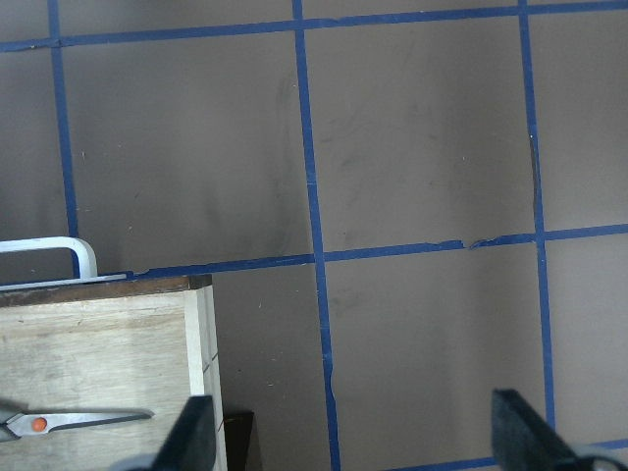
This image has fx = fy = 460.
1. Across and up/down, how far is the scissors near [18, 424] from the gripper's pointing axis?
0.237 m left / 0.101 m down
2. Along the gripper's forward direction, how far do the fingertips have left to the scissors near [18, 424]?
~0.167 m
